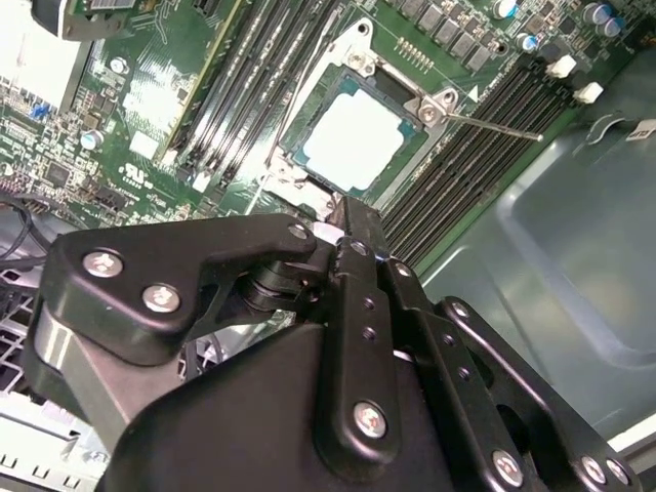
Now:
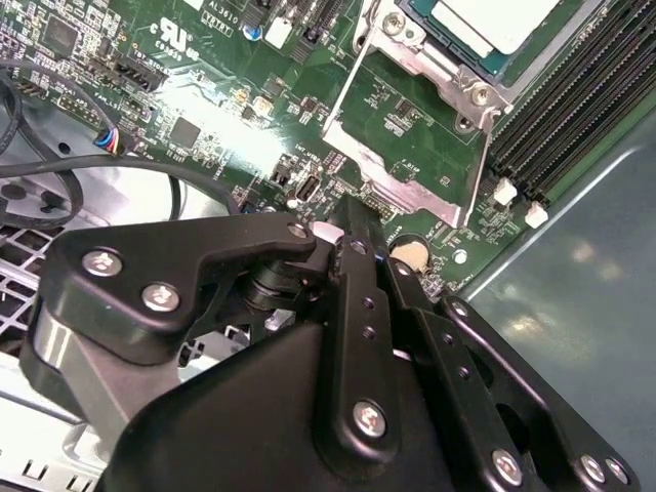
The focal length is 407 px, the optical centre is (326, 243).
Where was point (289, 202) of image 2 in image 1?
hidden
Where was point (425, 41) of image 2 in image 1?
[306, 180]
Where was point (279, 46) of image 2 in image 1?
[202, 191]
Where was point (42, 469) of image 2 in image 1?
[45, 471]
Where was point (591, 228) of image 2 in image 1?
hidden
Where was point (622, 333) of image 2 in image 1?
hidden
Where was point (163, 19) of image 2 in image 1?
[127, 164]
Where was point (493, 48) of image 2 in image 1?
[353, 185]
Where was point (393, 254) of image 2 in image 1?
hidden
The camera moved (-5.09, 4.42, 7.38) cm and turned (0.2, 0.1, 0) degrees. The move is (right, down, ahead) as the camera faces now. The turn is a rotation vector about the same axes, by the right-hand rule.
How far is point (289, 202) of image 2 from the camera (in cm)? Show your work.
Match in image 1: hidden, so can't triangulate
Estimated depth ≈ 18.8 cm
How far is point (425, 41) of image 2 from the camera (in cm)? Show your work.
Match in image 1: (306, 180)
Lens distortion: small
Without the rotation = (306, 180) rotated by (-0.2, -0.1, 0) degrees = (305, 181)
Disparity in y = 181 − 41 = 140 px
Pixels from centre = 181 − 243 = -62 px
Depth = (focal length × move down − pixels from centre × move ahead) ÷ disparity = (407 × 4.42 − (-62) × 7.38) ÷ 140 = (1798.94 − (-457.56)) ÷ 140 = 2256.5 ÷ 140 = 16.1 cm
